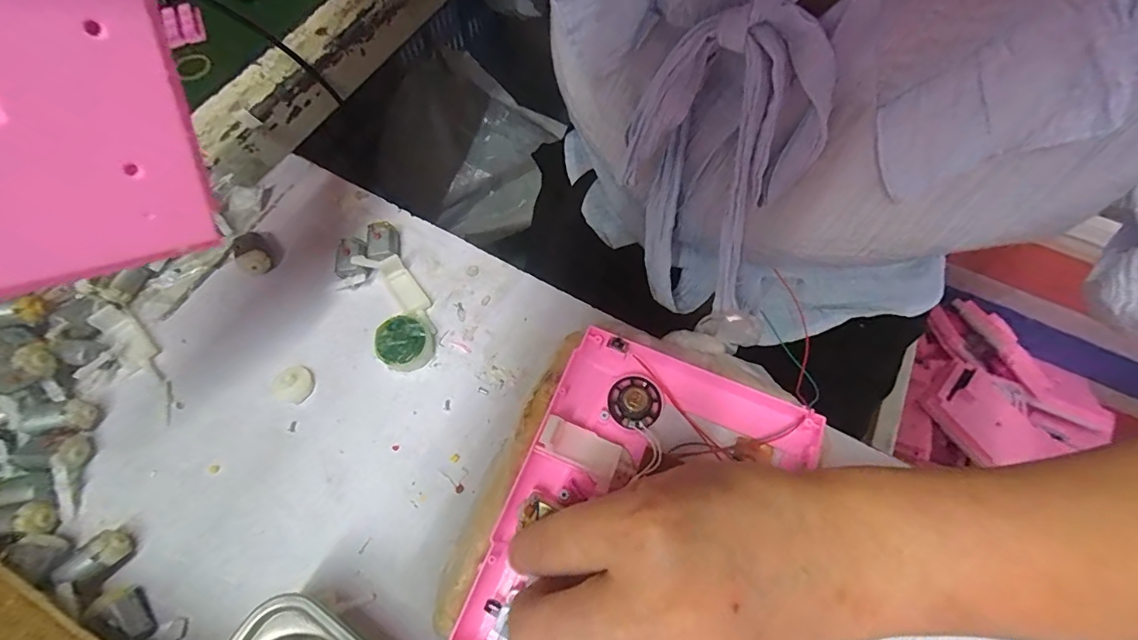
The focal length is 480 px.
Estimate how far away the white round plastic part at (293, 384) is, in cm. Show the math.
Opposite edges: (272, 385), (315, 384)
Actual size: about 2.6 cm
Apparent size = sqrt((315 - 272)^2 + (385 - 384)^2) = 43 px
Distance from the camera = focal length * actual size / apparent size = 480 * 2.6 / 43 = 29.0 cm
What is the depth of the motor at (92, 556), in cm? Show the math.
Opposite edges: (54, 584), (127, 530)
Actual size: about 4.7 cm
Apparent size = sqrt((127 - 54)^2 + (584 - 530)^2) = 91 px
Distance from the camera = focal length * actual size / apparent size = 480 * 4.7 / 91 = 24.8 cm
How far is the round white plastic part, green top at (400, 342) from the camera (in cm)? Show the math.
Opposite edges: (373, 342), (435, 342)
Actual size: about 3.9 cm
Apparent size = 435 - 373 = 62 px
Distance from the camera = focal length * actual size / apparent size = 480 * 3.9 / 62 = 30.2 cm
